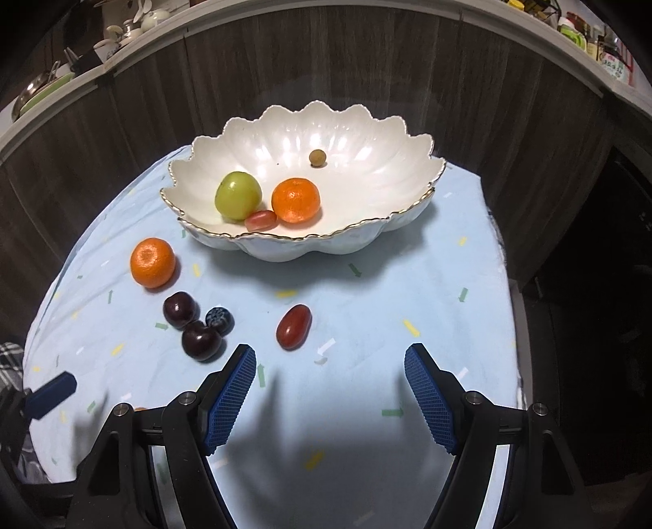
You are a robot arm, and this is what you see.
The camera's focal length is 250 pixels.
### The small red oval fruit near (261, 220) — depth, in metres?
Roughly 0.222 metres.

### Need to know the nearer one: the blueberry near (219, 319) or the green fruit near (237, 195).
It looks like the blueberry is nearer.

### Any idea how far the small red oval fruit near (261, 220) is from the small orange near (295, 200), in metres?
0.038 metres or so.

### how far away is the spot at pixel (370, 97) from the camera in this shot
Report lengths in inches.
Approximately 15.6 inches.

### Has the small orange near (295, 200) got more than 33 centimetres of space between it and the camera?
no

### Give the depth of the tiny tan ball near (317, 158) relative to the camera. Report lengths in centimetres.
I'd estimate 28.7 centimetres.

